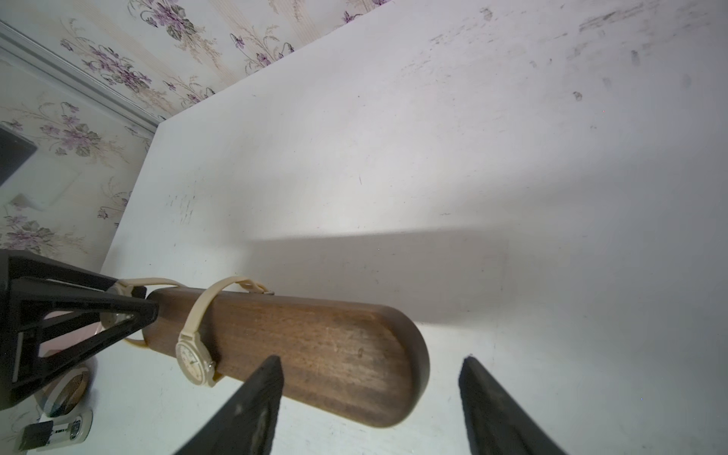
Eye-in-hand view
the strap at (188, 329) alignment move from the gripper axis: 12.1 centimetres left; 4.7 centimetres down
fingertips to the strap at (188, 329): 14.4 centimetres
